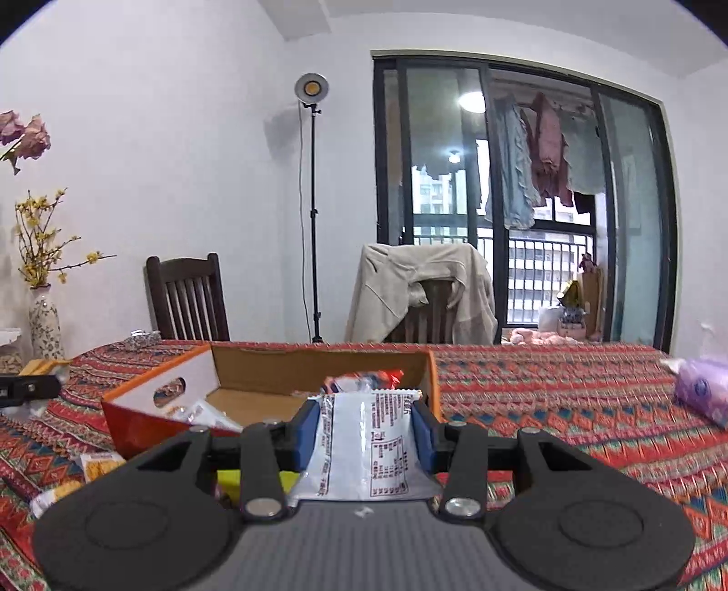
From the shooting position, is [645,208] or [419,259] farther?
[645,208]

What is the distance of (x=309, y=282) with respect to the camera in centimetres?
185.0

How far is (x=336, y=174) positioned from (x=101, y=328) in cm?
156.2

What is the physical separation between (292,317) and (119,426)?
71.33 inches

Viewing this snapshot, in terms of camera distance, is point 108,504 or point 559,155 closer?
point 108,504

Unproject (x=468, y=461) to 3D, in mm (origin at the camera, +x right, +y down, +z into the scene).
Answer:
(24, 31, 72)

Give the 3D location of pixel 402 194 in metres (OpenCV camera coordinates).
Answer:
(0.230, -0.815, 1.950)

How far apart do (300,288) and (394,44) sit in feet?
5.858

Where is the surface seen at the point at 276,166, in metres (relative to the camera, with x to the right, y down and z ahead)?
(-0.532, -0.969, 1.817)

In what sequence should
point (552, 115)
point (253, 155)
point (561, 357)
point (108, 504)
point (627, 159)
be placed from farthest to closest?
point (552, 115)
point (627, 159)
point (253, 155)
point (561, 357)
point (108, 504)

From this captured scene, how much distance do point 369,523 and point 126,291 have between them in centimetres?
101.5

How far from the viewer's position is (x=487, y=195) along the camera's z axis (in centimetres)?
199.3

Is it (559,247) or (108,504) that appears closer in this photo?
(108,504)

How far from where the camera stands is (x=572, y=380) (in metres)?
0.471

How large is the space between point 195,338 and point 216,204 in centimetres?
58.6

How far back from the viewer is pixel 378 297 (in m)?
1.240

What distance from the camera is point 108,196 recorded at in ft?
2.223

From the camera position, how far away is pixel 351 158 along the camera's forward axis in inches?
72.79

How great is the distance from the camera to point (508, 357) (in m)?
0.609

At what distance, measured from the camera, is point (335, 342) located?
196.2 centimetres

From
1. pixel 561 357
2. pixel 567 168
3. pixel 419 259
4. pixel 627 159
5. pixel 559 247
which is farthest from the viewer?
pixel 559 247

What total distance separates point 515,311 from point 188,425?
12.681ft

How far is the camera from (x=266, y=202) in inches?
69.21
